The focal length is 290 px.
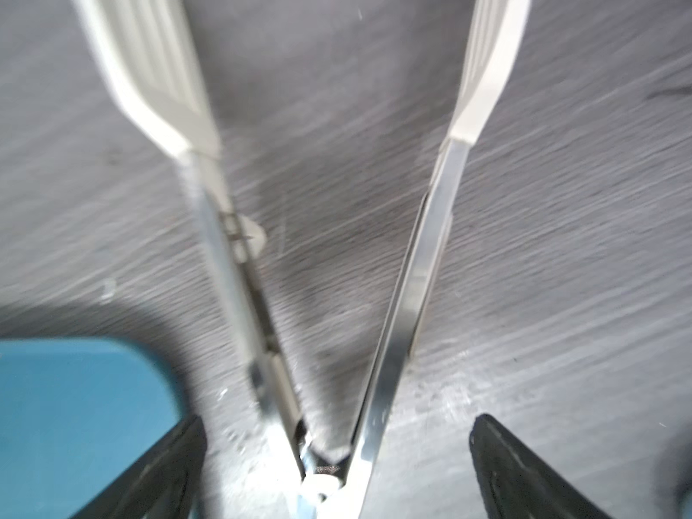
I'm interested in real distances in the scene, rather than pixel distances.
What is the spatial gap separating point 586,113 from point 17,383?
0.935ft

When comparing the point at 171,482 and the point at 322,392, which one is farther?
the point at 322,392

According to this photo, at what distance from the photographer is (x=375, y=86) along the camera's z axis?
12.4cm

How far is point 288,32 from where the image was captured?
0.125 metres

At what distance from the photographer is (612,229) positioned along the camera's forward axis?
4.86 inches

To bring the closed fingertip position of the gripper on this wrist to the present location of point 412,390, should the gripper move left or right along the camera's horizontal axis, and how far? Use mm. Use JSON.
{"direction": "right", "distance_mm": 33}

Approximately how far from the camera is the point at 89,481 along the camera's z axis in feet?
0.462

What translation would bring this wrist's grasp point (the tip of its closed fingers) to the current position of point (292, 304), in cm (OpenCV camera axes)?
(-2.2, -3.2, 3.9)

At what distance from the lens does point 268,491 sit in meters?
0.141

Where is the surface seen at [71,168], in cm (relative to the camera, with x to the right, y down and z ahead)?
(-13.0, -4.0, 13.4)

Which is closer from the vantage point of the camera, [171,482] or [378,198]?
[171,482]

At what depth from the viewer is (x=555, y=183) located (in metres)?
0.123

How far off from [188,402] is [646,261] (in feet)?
0.696

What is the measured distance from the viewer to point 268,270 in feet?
0.435

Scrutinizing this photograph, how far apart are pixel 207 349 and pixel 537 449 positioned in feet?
0.516

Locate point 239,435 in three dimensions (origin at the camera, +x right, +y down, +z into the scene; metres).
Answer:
(-0.052, 0.080, 0.140)

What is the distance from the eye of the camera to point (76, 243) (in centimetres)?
13.7

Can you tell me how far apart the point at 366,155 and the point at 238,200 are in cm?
6.0

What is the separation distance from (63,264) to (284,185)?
0.378 feet

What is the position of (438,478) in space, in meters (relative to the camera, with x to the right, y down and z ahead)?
(0.043, 0.096, 0.136)

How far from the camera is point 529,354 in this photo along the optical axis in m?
0.129

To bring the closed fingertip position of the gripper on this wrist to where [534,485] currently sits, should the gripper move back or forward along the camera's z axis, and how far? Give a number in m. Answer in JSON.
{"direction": "back", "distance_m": 0.023}

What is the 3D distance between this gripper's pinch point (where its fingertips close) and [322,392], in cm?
4.3

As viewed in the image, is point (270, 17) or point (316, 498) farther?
point (270, 17)

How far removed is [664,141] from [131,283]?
0.237 m
